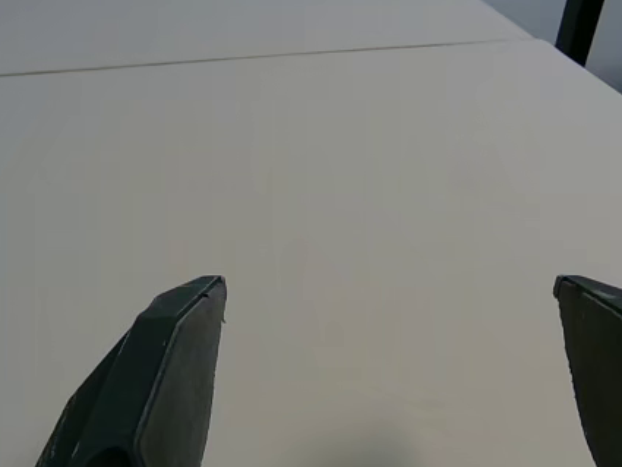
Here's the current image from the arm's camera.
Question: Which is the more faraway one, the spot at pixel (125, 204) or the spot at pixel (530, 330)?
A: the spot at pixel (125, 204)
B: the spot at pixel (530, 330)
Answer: A

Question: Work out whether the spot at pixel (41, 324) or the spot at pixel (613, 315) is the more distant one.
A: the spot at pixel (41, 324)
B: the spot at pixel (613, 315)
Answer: A

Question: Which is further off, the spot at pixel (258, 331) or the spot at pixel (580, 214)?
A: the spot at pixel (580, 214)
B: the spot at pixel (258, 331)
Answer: A

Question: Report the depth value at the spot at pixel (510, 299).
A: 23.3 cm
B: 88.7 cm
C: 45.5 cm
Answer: A

